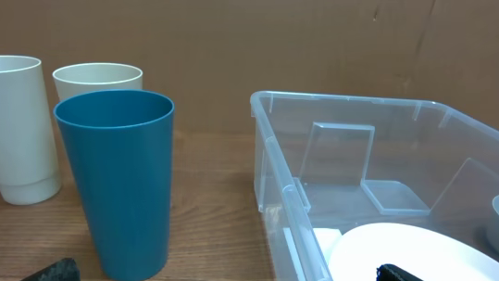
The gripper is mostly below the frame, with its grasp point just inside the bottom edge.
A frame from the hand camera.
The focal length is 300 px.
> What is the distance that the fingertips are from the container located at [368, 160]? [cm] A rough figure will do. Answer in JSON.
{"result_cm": 42}
